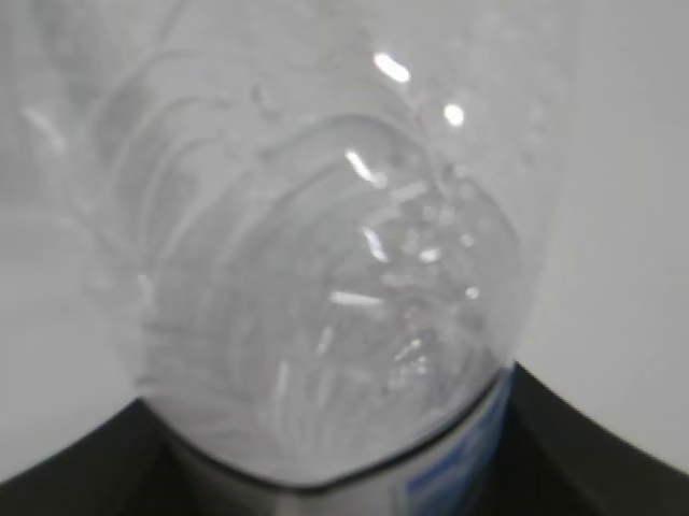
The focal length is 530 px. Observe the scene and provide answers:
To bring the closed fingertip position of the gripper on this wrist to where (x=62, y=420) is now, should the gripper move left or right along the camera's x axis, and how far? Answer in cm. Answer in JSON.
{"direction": "left", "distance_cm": 12.7}

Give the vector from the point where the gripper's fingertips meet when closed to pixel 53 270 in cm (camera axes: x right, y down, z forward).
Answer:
(-14.0, -1.0, 13.5)

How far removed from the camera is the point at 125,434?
0.255ft

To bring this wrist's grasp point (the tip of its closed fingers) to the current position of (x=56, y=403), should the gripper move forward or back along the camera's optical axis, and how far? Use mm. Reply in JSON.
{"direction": "forward", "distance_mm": 119}

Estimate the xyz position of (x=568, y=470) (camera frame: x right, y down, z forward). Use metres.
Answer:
(0.028, 0.029, 0.067)

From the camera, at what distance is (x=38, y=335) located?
0.242 m

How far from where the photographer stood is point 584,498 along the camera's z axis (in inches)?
2.38

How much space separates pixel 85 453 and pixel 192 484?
0.070 ft

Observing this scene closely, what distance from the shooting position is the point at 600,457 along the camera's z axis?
0.071m

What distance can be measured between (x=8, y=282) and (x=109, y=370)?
0.203 ft

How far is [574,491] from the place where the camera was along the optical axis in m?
0.062

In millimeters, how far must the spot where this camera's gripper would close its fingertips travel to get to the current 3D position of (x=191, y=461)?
43

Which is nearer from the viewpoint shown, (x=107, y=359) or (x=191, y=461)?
(x=191, y=461)

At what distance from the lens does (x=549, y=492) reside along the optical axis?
0.068 meters

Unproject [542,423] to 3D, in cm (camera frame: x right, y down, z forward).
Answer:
(2.9, 2.8, 8.0)

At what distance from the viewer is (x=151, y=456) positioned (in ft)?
0.236

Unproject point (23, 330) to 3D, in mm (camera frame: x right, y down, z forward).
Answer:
(-144, 41, 237)

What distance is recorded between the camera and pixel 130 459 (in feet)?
0.233

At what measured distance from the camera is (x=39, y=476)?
0.220ft

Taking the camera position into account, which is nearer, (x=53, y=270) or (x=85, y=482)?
(x=85, y=482)

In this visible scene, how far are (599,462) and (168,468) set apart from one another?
0.059m

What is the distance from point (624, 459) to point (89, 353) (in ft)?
0.816

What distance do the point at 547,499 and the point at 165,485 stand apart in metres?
0.052

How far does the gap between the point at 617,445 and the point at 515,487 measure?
1.7 centimetres
